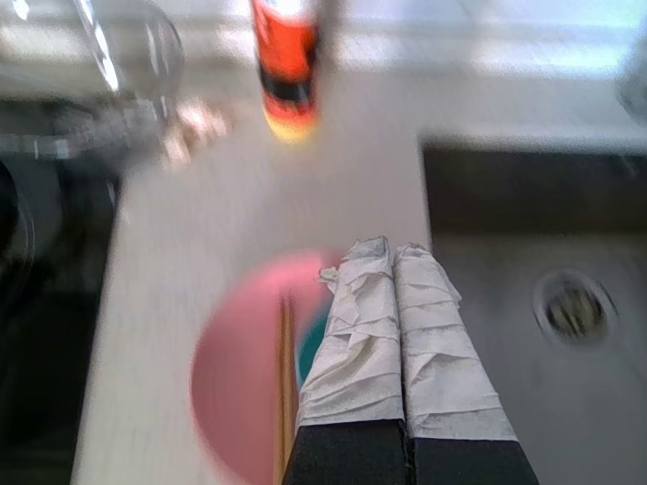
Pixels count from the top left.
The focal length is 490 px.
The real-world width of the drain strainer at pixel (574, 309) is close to 11.0 cm.
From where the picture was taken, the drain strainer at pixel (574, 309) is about 66.9 cm away.
